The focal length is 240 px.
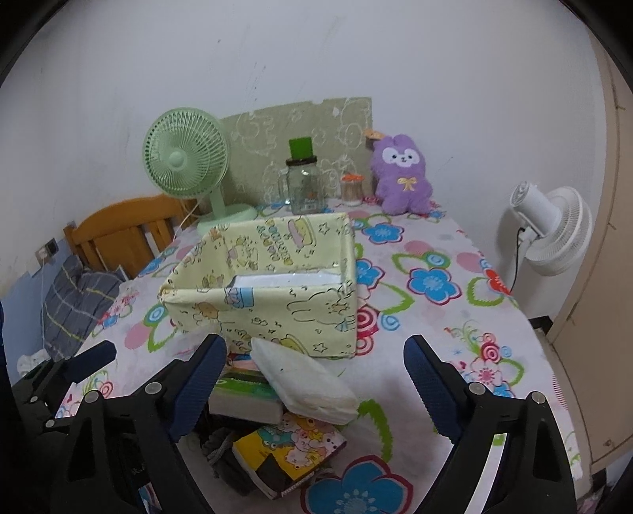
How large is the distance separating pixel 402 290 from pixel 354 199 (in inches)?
13.50

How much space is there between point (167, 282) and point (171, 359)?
0.360ft

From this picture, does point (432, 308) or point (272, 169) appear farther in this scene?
point (272, 169)

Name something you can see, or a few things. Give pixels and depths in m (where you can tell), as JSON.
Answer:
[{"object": "green desk fan", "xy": [185, 166], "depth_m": 0.419}, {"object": "cartoon booklet", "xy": [292, 451], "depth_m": 0.132}, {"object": "pale yellow cartoon-print fabric box", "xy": [269, 300], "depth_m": 0.196}, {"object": "green lid", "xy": [300, 148], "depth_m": 0.480}, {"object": "green tissue pack", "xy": [245, 389], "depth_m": 0.153}, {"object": "white fan", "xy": [550, 233]}]

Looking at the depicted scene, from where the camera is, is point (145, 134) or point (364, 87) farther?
point (145, 134)

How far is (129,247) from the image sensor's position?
797 millimetres

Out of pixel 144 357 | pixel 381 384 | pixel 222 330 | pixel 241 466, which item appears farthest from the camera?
pixel 144 357

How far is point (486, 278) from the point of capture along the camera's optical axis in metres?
0.306

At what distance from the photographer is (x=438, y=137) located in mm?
528

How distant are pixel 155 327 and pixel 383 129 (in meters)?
0.666

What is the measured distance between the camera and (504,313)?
24.4 cm

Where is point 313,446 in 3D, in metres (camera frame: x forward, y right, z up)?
(0.139, 0.000, -0.124)

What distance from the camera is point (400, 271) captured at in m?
0.349

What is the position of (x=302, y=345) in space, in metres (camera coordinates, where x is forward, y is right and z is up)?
(0.230, -0.012, -0.073)

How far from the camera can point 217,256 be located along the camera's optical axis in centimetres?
32.4

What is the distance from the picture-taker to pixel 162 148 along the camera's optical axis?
1.285 feet

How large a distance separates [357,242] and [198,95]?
2.019 feet

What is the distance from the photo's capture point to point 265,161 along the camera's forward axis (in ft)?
2.044
